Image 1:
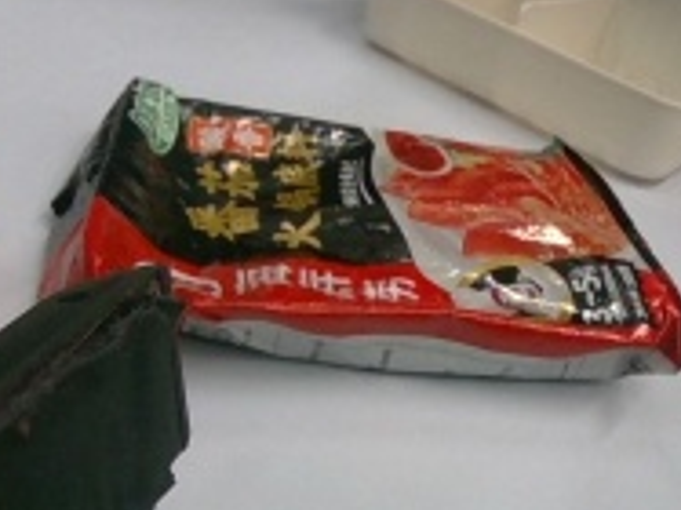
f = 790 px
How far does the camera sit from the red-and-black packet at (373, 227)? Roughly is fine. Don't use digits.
eleven inches
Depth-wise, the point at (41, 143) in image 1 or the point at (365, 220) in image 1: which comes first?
the point at (365, 220) in image 1
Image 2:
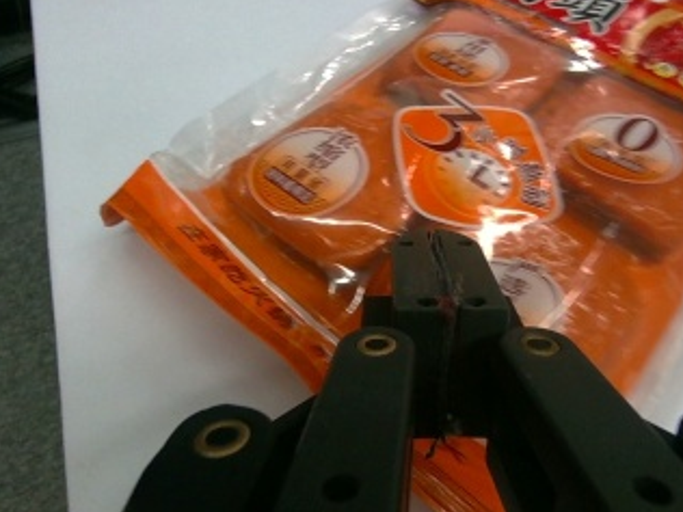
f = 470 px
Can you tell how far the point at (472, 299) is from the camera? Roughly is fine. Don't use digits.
three inches
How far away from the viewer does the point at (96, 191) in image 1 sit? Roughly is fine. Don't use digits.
ten inches
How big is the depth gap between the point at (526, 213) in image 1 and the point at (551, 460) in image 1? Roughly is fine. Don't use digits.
two inches
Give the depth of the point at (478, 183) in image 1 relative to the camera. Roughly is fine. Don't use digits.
twelve inches
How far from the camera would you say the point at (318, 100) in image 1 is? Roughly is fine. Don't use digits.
seventeen inches
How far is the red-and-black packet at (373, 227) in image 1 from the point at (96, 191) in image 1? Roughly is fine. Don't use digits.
four inches
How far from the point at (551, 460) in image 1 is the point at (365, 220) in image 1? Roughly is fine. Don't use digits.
four inches
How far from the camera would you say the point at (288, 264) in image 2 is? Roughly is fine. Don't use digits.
five inches
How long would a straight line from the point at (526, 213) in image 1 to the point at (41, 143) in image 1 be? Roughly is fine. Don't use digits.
eight inches
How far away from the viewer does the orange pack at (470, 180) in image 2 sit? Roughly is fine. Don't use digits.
six inches
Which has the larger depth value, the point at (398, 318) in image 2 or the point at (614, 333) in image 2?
the point at (614, 333) in image 2
